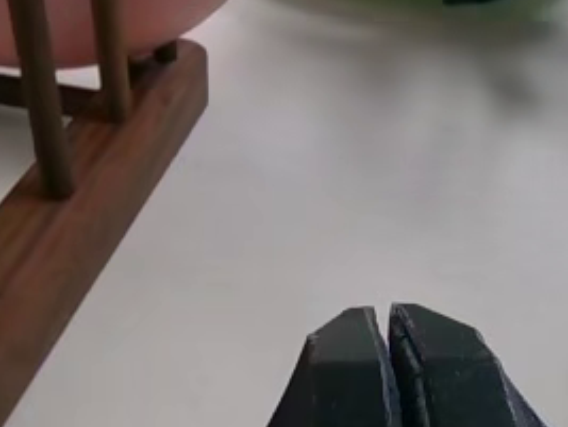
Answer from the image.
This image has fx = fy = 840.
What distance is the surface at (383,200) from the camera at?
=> 251 mm
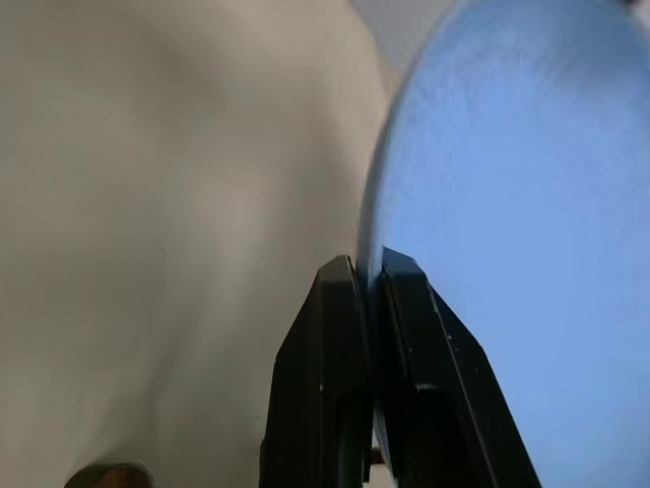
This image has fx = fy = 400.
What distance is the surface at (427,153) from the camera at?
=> 114 mm
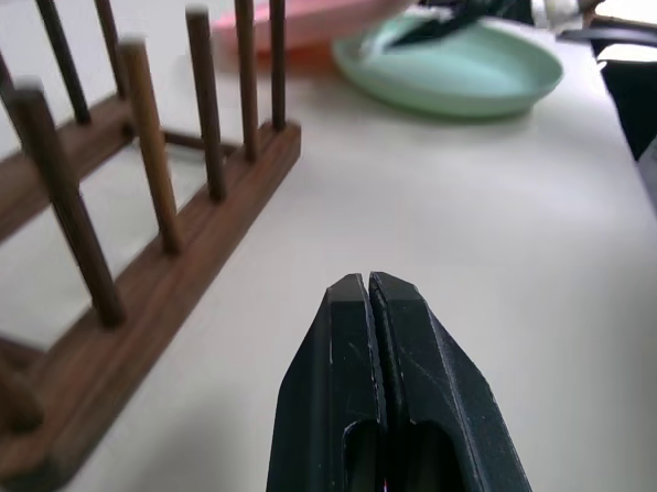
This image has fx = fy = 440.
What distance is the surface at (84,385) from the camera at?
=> 127 mm
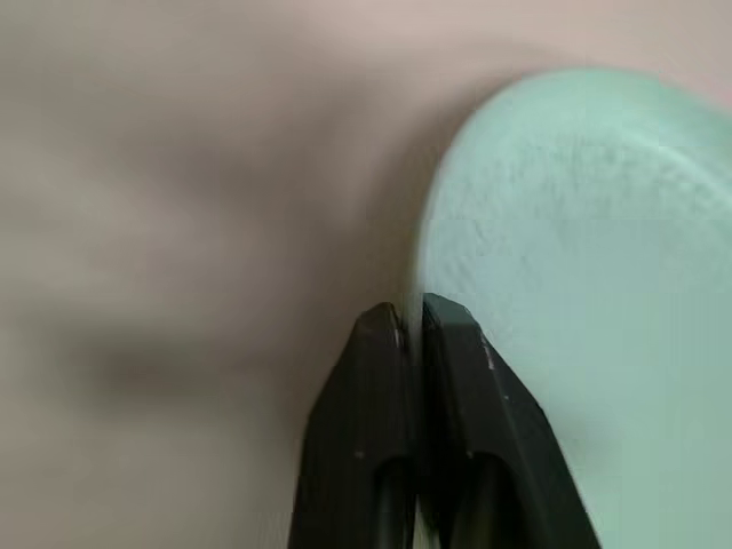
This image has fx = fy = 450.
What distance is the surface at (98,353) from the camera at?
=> 95 mm
